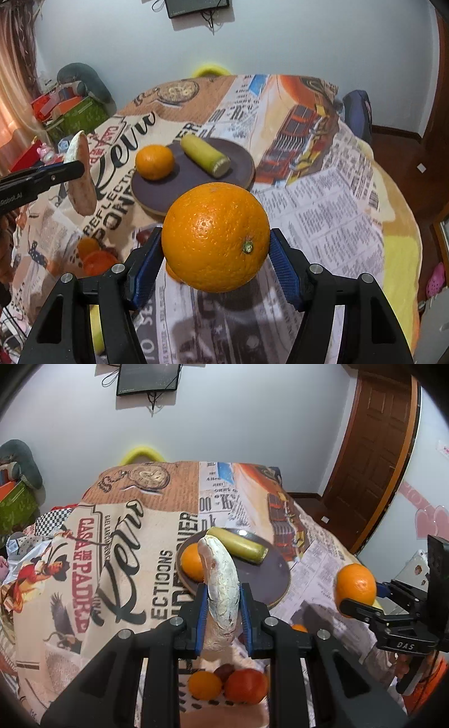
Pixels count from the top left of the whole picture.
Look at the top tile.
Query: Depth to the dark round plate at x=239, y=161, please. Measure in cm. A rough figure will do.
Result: 30 cm, roughly.
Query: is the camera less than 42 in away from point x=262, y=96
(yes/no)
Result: yes
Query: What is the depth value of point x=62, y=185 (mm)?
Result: I'd say 309 mm.
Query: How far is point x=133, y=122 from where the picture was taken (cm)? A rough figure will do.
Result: 45 cm, roughly.
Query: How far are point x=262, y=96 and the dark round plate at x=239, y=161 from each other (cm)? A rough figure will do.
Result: Looks like 24 cm.
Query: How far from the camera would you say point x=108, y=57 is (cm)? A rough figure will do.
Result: 105 cm or so.
